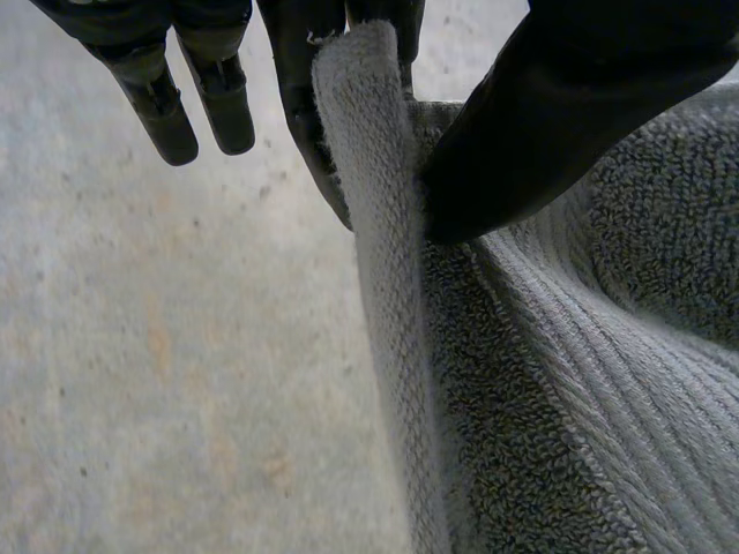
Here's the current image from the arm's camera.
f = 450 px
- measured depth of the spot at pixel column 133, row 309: 563 millimetres.
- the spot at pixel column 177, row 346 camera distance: 554 millimetres.
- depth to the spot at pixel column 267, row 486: 512 millimetres.
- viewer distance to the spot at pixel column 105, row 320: 551 millimetres.
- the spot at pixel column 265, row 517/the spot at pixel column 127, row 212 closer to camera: The spot at pixel column 265, row 517.
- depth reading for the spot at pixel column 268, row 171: 675 millimetres.
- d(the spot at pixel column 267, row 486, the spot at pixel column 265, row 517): 32 millimetres.
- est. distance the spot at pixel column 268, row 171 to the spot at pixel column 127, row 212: 202 millimetres.
